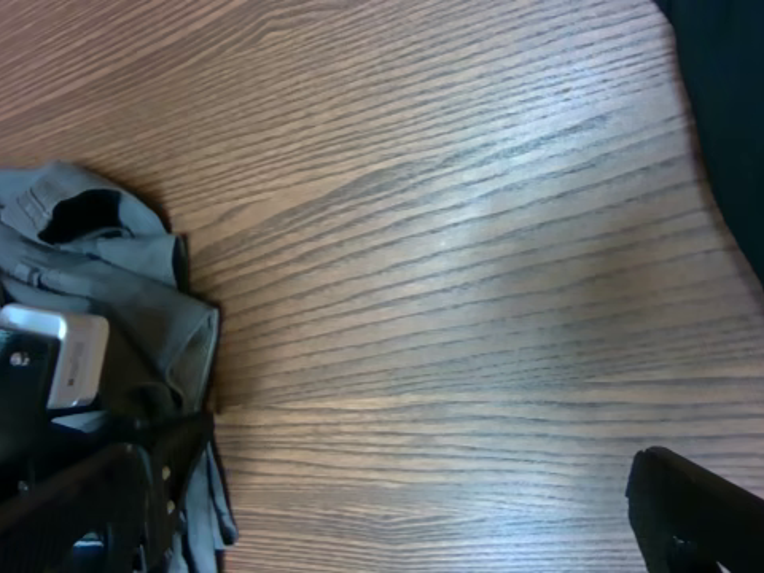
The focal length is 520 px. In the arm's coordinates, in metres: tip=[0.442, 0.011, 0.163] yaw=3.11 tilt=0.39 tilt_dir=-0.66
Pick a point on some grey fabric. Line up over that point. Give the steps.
Grey fabric: pixel (35, 237)
Where the gripper would land: (497, 289)
Gap right in the picture ≈ -0.273 m
Gap up in the picture ≈ 0.016 m
Picture right, in the arm's axes = (cos(yaw), sin(yaw)) = (cos(3.11), sin(3.11)) = (-1.000, 0.032)
Picture up, in the arm's axes = (-sin(yaw), cos(yaw)) = (-0.032, -1.000)
Move = gap right · picture right + gap up · picture up = -0.273 · (-1.000, 0.032) + 0.016 · (-0.032, -1.000) = (0.272, -0.025) m
Target = tip + move = (0.442, 0.011) + (0.272, -0.025) = (0.714, -0.014) m
Distance to move = √(0.272² + (-0.025)²) = 0.273 m
Lined up before the move (within 0.02 m)? 0.273 ≥ 0.02, so no
